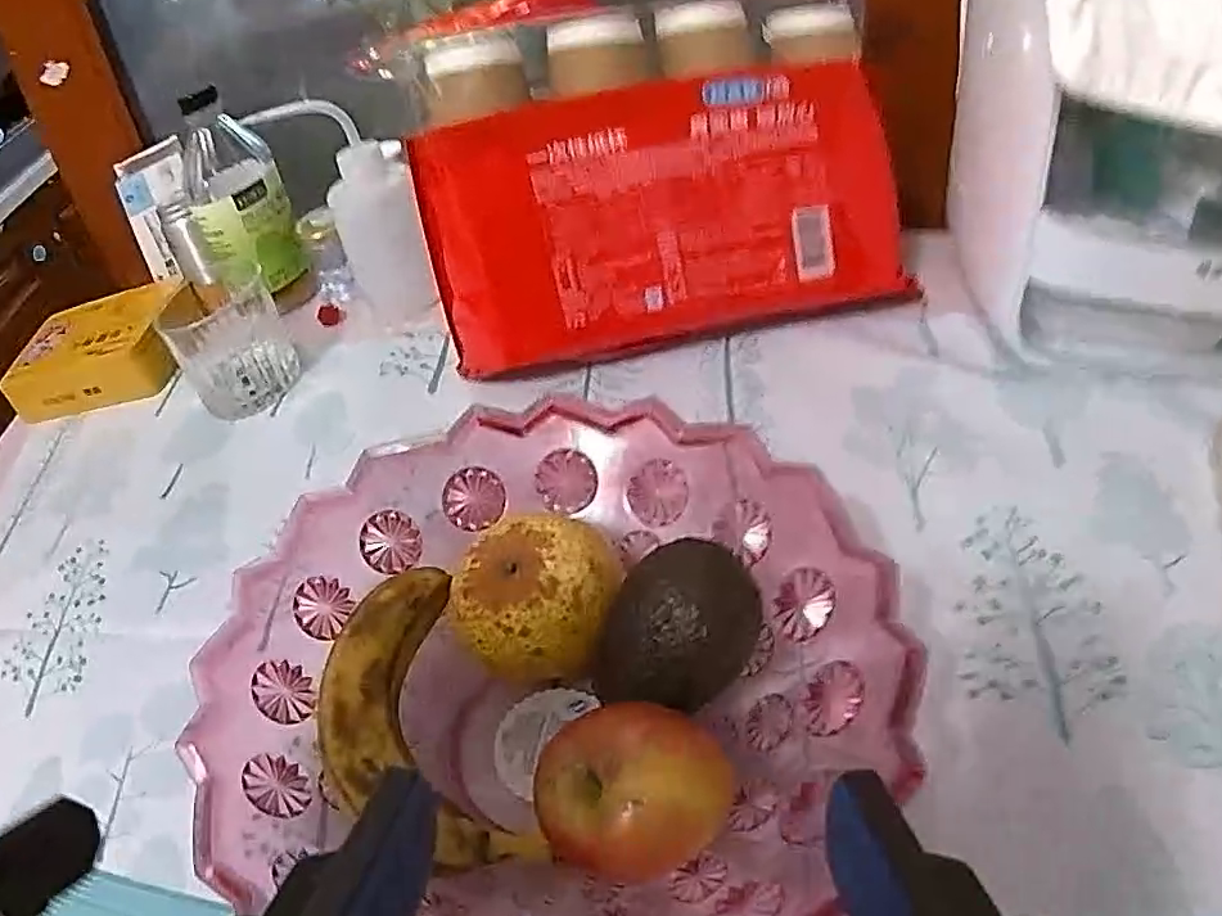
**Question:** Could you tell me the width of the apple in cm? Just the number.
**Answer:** 6.7

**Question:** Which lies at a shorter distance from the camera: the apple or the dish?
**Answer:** apple

